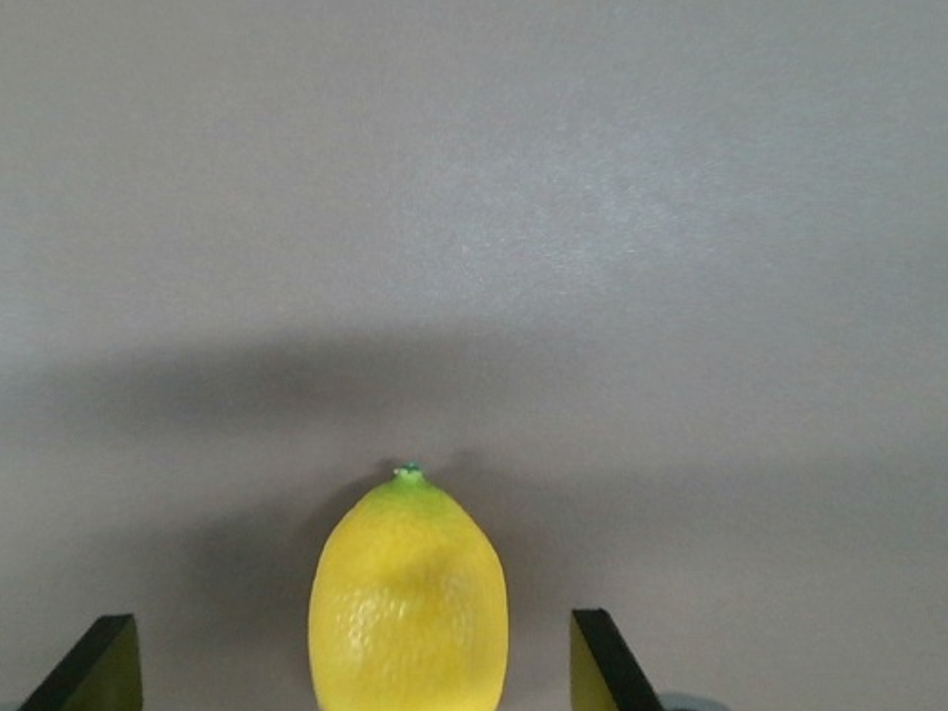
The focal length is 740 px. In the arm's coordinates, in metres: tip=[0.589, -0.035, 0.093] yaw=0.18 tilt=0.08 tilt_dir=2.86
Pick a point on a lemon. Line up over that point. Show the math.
Lemon: pixel (408, 619)
Spot straight below the gripper: (376, 554)
Gap right in the picture ~ 0.009 m
Gap up in the picture ~ -0.015 m
Picture right, in the arm's axes = (cos(yaw), sin(yaw)) = (cos(0.18), sin(0.18)) = (0.984, 0.179)
Picture up, in the arm's axes = (-sin(yaw), cos(yaw)) = (-0.179, 0.984)
Move = gap right * picture right + gap up * picture up = 0.009 * (0.984, 0.179) + (-0.015) * (-0.179, 0.984) = (0.012, -0.013) m
Goal = tip + move = (0.589, -0.035) + (0.012, -0.013) = (0.601, -0.048) m
Length of the move = sqrt(0.012**2 + (-0.013)**2) = 0.018 m
Already lined up (within 0.02 m)? 0.018 < 0.02, so yes
